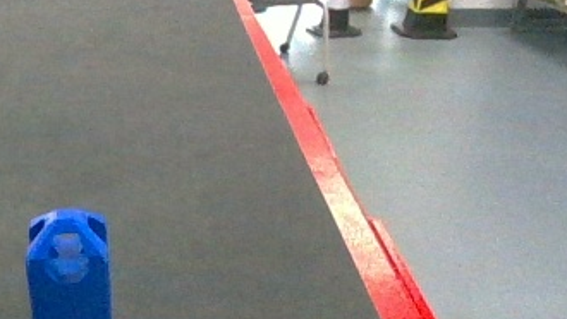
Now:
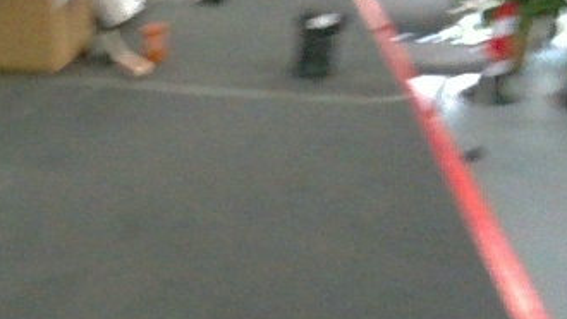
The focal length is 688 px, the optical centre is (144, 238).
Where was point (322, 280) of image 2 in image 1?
[113, 91]
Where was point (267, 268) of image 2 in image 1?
[63, 87]
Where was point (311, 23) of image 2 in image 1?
out of view
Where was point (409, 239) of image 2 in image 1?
[199, 61]
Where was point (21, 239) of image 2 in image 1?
out of view
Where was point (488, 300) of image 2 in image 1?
[260, 93]
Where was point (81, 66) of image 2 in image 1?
out of view
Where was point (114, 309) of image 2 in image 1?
out of view
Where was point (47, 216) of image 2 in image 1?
out of view
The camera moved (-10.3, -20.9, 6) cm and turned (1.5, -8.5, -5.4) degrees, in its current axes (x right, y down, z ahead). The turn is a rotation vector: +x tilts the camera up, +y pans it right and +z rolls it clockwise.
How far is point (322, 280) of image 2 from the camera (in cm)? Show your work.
Match in image 1: (113, 91)
Lens distortion: small
With the camera's turn undone = (113, 91) rotated by (-1.5, 8.5, 5.4) degrees = (228, 112)
Shift in y = 112 - 280 = -168 px
Pixels from centre = 112 - 238 = -126 px
Depth = (focal length · move down - pixels from centre · move ahead) / shift = (688 · (-20.9) - (-126) · 6) / (-168) = (-14379.2 - (-756)) / (-168) = -13623.2 / (-168) = 81.1 cm
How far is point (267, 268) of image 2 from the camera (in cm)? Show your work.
Match in image 1: (63, 87)
Lens distortion: small
With the camera's turn undone = (63, 87) rotated by (-1.5, 8.5, 5.4) degrees = (179, 104)
Shift in y = 104 - 268 = -164 px
Pixels from centre = 104 - 238 = -134 px
Depth = (focal length · move down - pixels from centre · move ahead) / shift = (688 · (-20.9) - (-134) · 6) / (-164) = (-14379.2 - (-804)) / (-164) = -13575.2 / (-164) = 82.8 cm
